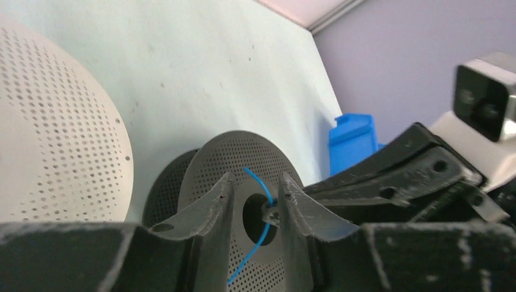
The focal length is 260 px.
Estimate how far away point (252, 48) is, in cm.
51.3
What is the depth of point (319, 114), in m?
0.644
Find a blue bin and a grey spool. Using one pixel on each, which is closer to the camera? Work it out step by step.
Blue bin: pixel (353, 144), depth ~ 56.5 cm
Grey spool: pixel (239, 149), depth ~ 28.3 cm
Compare the depths: 28.3 < 56.5
Closer to the camera: grey spool
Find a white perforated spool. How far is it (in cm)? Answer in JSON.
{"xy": [67, 155], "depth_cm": 16.5}
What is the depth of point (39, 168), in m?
0.153
